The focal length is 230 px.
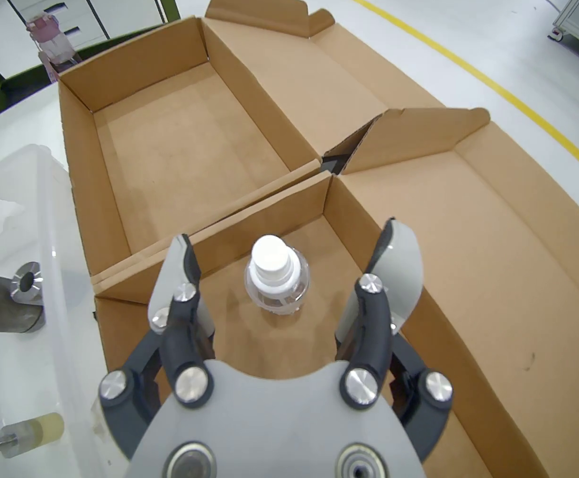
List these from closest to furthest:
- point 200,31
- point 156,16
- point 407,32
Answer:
point 200,31
point 156,16
point 407,32

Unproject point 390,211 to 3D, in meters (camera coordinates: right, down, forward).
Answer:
(0.082, -0.022, 0.184)

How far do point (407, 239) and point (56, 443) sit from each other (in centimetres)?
34.3

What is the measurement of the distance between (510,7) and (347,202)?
318.8cm

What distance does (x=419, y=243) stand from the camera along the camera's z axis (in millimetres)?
175

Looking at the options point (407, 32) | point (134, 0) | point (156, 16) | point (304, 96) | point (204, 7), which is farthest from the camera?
point (204, 7)

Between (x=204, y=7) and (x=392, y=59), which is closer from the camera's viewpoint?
(x=392, y=59)

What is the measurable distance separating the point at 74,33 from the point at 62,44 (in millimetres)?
1118

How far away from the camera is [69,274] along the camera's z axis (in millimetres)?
162

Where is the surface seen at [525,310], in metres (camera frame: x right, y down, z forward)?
(0.192, 0.059, 0.174)

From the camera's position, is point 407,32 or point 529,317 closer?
point 529,317

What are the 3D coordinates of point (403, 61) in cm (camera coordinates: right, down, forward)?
(68.5, -106.5, 127.0)

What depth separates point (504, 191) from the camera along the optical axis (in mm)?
257

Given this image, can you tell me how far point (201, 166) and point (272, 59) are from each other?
0.17 m

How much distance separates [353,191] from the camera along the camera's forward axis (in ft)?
0.60

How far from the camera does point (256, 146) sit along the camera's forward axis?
28.6 cm

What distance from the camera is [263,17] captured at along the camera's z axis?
33.6 cm

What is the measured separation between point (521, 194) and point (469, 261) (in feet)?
0.53

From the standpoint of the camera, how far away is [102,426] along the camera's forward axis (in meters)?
0.13

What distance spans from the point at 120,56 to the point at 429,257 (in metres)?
0.45

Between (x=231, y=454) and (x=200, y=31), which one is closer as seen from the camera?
(x=231, y=454)

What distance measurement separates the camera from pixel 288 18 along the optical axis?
35.5 cm

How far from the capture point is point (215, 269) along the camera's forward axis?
0.23m
